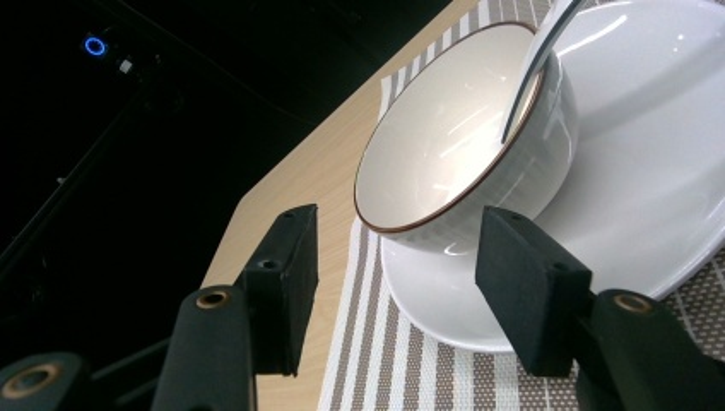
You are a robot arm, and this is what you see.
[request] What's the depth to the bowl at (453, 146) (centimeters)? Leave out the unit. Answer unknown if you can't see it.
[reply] 21.7
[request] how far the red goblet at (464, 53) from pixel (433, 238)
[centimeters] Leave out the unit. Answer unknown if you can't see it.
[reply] unknown
